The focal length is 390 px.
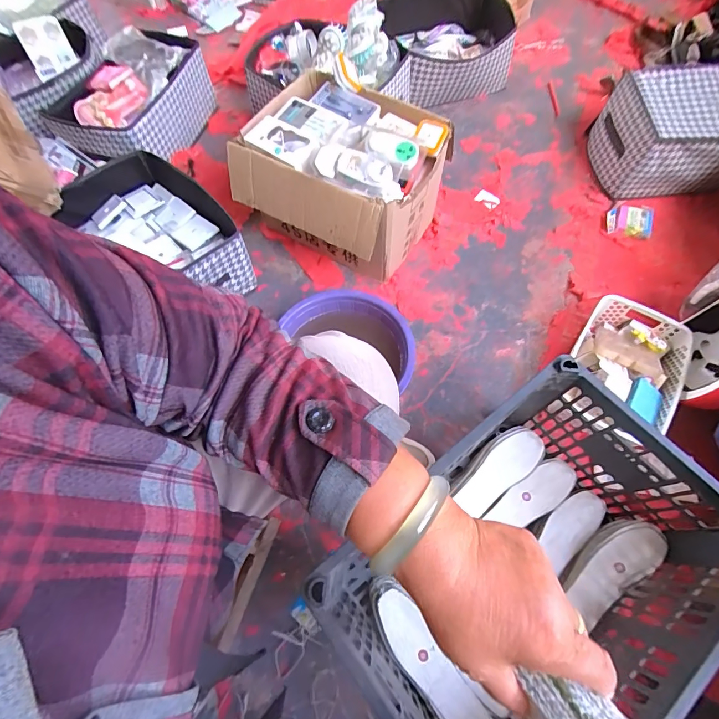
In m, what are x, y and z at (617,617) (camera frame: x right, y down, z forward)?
(0.392, 0.393, 0.589)

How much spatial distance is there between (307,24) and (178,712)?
5.394 feet

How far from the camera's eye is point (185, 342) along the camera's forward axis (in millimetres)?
247

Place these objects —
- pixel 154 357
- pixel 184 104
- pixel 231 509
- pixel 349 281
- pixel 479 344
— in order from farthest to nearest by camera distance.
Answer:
pixel 184 104
pixel 349 281
pixel 479 344
pixel 231 509
pixel 154 357

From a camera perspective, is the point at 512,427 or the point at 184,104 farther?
the point at 184,104

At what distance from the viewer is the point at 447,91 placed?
1.23 m

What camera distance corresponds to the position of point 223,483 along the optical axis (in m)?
0.38

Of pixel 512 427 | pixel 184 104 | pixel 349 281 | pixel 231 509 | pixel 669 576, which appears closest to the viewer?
pixel 231 509

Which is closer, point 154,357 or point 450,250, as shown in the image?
point 154,357

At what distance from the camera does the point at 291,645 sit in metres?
0.66

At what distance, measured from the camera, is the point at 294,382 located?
0.914 feet

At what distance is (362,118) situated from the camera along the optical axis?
849 mm

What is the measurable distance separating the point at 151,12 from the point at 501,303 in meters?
2.31

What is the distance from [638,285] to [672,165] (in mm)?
320

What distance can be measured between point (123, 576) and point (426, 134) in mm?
887

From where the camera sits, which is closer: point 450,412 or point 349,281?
point 450,412

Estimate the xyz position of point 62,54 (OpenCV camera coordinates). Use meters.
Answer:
(-0.968, -0.995, 1.265)

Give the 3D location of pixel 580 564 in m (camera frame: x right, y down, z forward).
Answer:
(0.362, 0.337, 0.637)

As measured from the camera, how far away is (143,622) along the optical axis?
20.4cm

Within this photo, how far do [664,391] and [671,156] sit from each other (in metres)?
0.62

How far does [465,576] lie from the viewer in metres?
0.22

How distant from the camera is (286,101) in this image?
83.9cm

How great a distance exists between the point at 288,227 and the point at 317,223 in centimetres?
21.9
